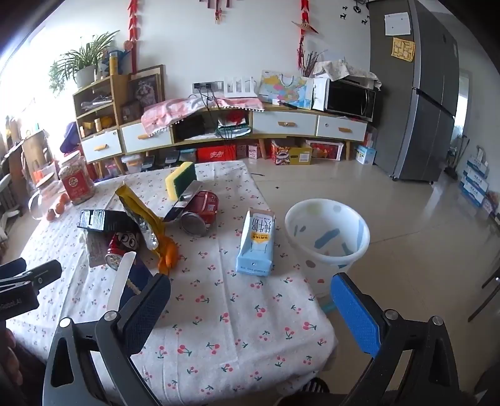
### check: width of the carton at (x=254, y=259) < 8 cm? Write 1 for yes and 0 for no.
1

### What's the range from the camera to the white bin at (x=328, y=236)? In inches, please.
~19.5 in

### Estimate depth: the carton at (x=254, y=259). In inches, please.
~9.9 in

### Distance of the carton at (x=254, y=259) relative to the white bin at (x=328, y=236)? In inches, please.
~12.6 in

